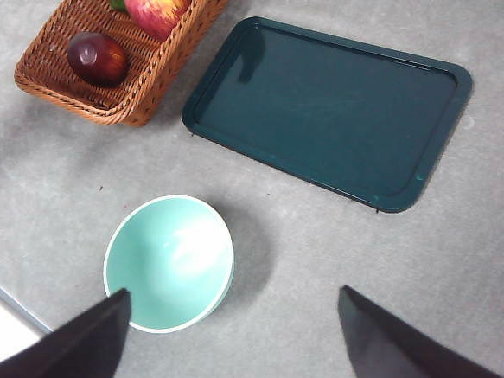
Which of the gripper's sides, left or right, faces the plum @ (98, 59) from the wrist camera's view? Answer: left
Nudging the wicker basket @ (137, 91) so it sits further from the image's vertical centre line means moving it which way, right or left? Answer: left
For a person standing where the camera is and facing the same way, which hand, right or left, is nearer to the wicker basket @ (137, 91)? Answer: left
